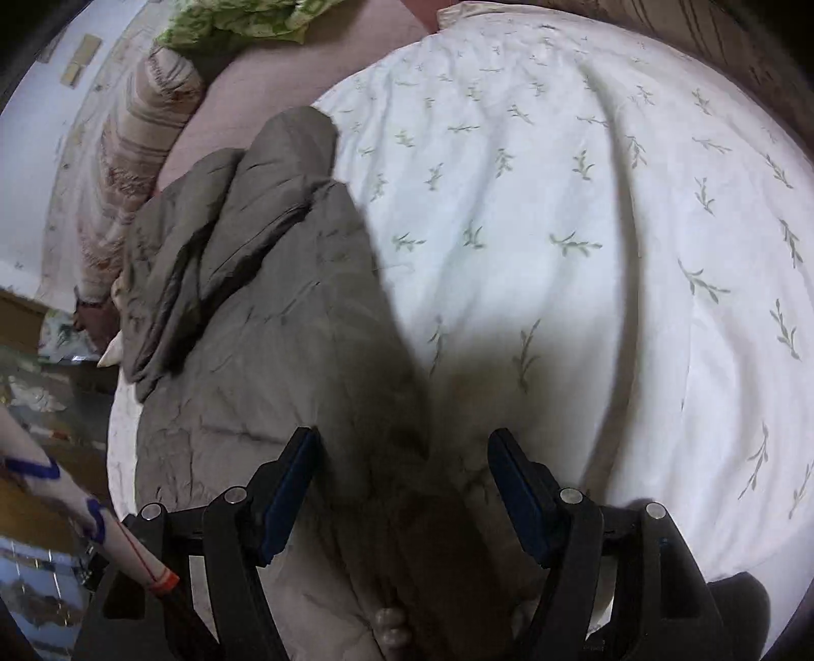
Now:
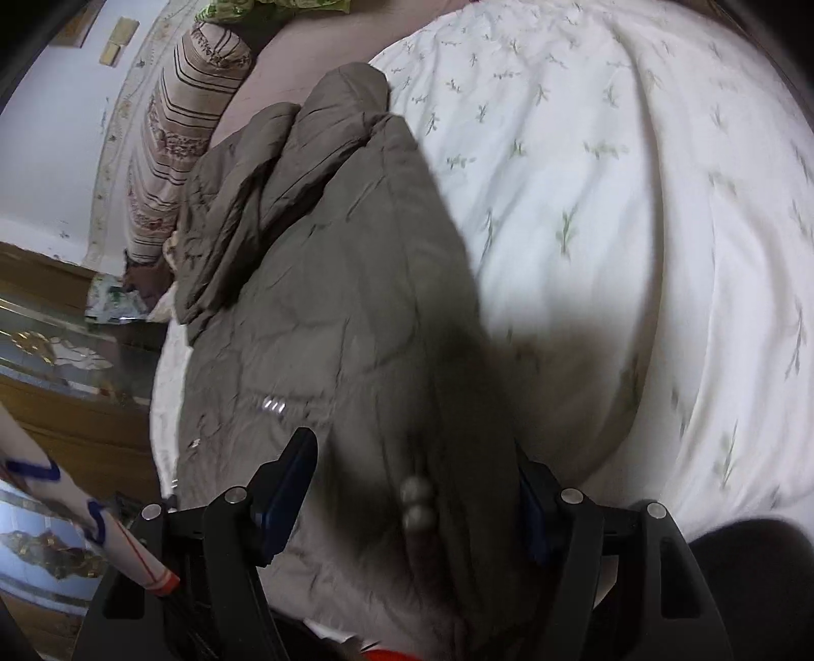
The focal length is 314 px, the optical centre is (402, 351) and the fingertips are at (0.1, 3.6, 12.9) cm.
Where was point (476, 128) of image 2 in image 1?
[427, 198]
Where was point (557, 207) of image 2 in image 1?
[515, 323]
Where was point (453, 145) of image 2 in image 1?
[400, 218]
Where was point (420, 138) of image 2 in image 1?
[364, 204]
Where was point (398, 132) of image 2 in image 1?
[339, 209]
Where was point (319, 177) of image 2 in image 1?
[257, 249]
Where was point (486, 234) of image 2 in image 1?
[435, 347]
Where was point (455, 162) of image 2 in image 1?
[402, 243]
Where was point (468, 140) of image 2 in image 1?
[418, 213]
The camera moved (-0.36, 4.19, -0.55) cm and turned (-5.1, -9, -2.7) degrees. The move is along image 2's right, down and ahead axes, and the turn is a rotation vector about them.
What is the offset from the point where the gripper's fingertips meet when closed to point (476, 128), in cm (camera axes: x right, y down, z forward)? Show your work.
Same point in image 1: (427, 198)
Lens distortion: too large to triangulate
Estimated depth ≈ 16.1 cm
Right of the camera ≈ 4.8 cm
Down from the camera ≈ -14.4 cm
From the fingertips = (right, down, depth) − fingertips = (4.8, -14.4, 16.1) − (0.1, 3.6, 12.9) = (4.7, -18.0, 3.2) cm
If I closed now, would that point be between the fingertips? no
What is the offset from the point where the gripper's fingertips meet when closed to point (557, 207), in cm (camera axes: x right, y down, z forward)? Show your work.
Same point in image 1: (515, 323)
Lens distortion: too large to triangulate
Estimated depth ≈ 10.9 cm
Right of the camera ≈ 6.5 cm
Down from the camera ≈ -6.0 cm
From the fingertips = (right, down, depth) − fingertips = (6.5, -6.0, 10.9) − (0.1, 3.6, 12.9) = (6.4, -9.6, -2.0) cm
If I closed now, would that point be between the fingertips? no
